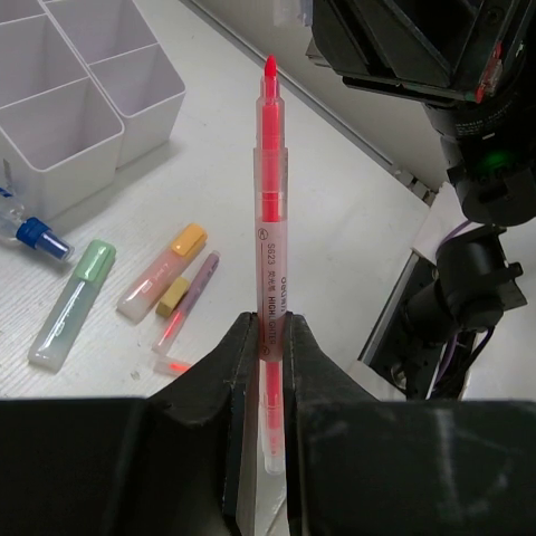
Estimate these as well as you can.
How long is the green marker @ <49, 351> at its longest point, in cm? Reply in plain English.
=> My estimate is 11.3 cm.
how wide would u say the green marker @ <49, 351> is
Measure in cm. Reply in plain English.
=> Around 2.4 cm, I'd say.
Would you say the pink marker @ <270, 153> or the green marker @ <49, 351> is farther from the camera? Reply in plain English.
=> Looks like the green marker.
